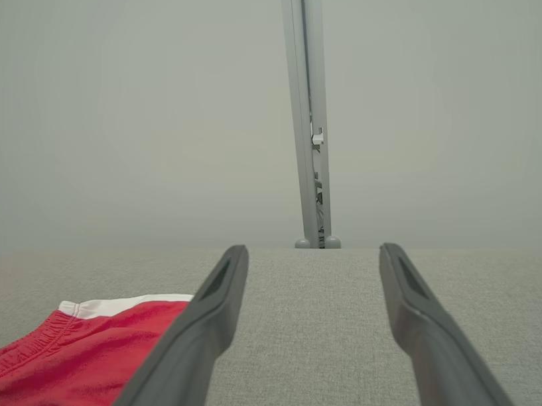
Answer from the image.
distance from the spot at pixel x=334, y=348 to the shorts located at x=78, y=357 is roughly 8 in
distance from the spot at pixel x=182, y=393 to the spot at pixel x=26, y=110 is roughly 39 in
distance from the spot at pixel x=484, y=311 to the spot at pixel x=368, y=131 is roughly 18 in
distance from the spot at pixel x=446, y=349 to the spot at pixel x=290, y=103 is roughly 27 in
